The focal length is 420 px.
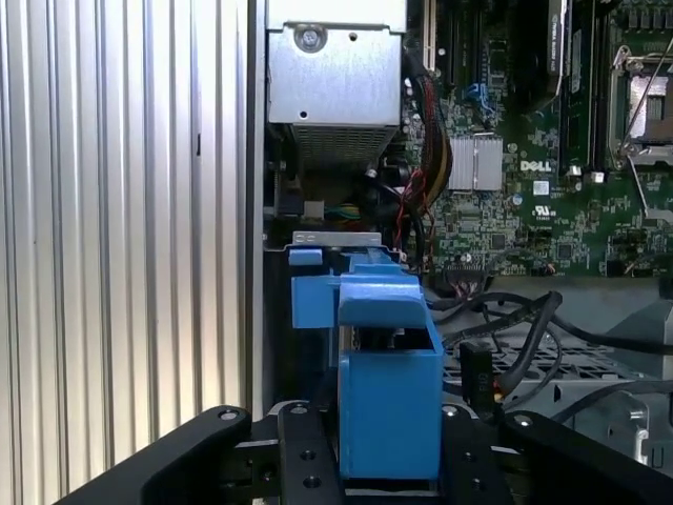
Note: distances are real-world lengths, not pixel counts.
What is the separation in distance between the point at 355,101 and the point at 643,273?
12.36 inches

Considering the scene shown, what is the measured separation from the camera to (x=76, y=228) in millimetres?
348

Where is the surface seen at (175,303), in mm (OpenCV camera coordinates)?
(-138, 39, 356)

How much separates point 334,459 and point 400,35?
7.28 inches

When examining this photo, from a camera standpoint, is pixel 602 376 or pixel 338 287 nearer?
pixel 338 287

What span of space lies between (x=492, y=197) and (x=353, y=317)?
286 millimetres

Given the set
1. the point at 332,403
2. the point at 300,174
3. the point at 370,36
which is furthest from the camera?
the point at 300,174

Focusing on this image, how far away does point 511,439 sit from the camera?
0.352 ft

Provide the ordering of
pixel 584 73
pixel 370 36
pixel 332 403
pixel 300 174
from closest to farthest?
pixel 332 403, pixel 370 36, pixel 300 174, pixel 584 73

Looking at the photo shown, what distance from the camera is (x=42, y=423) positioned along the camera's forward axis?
34.9cm

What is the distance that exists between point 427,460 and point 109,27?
403 mm

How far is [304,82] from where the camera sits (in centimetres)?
19.4

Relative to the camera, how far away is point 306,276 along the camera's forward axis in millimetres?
209

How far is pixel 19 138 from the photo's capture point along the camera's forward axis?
0.34 metres

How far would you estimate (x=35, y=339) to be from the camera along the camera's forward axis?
0.35 m

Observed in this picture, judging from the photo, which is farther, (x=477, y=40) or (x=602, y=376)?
(x=477, y=40)

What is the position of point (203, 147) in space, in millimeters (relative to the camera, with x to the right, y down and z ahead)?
(-112, -94, 353)

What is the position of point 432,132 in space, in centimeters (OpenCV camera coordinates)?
(6.4, -8.3, 27.4)

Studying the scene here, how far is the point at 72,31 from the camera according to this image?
13.48 inches

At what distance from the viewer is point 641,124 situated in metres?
0.35

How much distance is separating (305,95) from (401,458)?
0.521 ft

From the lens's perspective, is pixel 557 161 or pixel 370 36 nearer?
pixel 370 36

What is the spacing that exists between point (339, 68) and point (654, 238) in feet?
1.07
